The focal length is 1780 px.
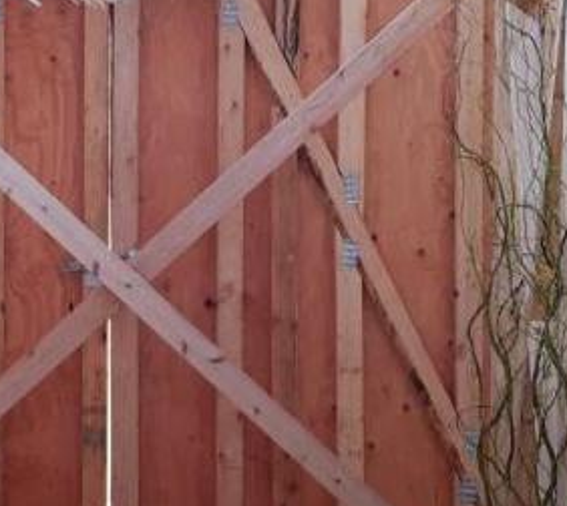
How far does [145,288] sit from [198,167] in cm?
86

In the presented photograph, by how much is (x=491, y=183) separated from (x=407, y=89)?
1.12m

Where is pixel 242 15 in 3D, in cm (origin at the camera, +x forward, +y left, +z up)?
(605, 14, 81)

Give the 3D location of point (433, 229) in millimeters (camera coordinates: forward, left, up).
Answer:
(6174, -512, 79)

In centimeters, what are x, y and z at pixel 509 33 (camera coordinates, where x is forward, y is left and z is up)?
(531, -66, 65)

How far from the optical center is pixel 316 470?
17.3ft

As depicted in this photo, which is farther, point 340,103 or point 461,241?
point 461,241

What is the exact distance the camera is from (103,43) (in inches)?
238

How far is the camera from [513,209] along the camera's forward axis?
491cm

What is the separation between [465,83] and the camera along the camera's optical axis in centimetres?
612

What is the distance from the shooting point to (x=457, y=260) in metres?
6.14

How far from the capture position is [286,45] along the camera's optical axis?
6.11 m

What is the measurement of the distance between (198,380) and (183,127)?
0.87 meters

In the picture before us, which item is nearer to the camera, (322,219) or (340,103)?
(340,103)

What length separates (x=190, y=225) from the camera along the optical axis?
17.4 feet

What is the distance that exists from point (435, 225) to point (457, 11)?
2.42ft

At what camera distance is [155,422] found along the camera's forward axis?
6.13 metres

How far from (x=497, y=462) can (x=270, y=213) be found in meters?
1.34

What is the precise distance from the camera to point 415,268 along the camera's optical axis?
20.2 feet

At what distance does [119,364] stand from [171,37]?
1136 millimetres
